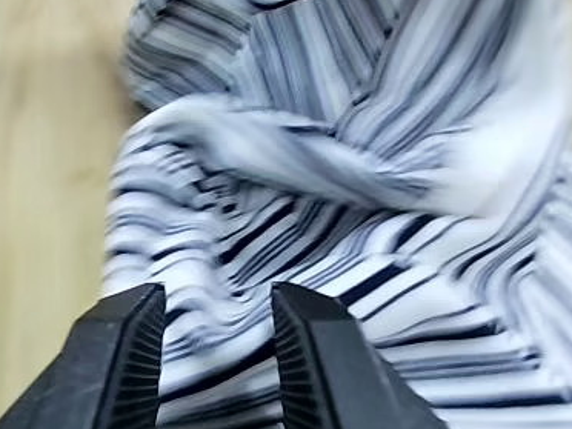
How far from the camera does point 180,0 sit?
21.1 centimetres

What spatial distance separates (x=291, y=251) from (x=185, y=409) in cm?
6.1

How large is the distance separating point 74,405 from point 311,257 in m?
0.093

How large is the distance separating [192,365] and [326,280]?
1.68 inches

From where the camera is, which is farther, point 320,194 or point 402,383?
point 320,194

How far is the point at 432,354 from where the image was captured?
0.110m

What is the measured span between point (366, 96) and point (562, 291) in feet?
0.308

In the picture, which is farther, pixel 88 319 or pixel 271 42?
pixel 271 42

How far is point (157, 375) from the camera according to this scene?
0.080 metres

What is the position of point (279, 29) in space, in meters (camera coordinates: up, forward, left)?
(0.075, 0.201, 0.004)

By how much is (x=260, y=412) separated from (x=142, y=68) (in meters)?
0.201

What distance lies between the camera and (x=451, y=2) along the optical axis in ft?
0.566

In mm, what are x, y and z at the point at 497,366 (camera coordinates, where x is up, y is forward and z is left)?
(-35, 112, -48)

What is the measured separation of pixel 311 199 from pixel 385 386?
10.6 centimetres

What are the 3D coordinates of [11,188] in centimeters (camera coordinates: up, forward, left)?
(1.3, 21.9, 13.5)

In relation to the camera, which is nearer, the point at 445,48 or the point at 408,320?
the point at 408,320

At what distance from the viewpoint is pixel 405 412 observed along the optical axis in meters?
0.060

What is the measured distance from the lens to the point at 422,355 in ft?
0.359

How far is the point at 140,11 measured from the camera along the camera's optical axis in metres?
0.229

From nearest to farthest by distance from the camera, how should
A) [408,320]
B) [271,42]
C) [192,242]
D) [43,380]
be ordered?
[43,380], [408,320], [192,242], [271,42]

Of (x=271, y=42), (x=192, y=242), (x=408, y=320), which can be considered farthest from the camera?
(x=271, y=42)

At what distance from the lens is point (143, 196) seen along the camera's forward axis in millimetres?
166

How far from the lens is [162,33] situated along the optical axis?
226 mm
